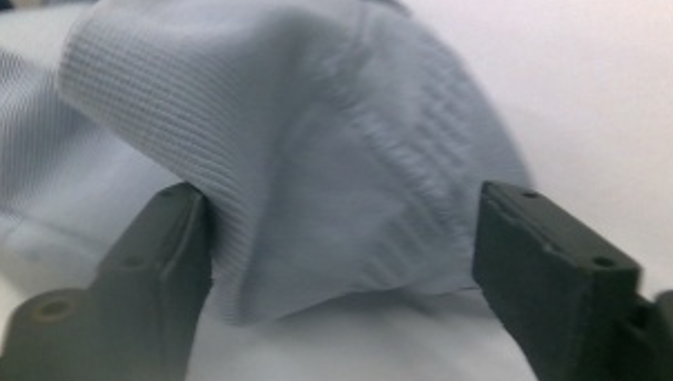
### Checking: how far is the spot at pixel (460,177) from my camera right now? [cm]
11.7cm.

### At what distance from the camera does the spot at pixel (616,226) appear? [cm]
16.7cm.

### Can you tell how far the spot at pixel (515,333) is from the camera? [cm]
8.8cm.

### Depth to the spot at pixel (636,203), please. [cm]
17.2cm.

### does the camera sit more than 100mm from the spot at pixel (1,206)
Yes.

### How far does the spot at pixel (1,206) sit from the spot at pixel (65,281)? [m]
0.038m.

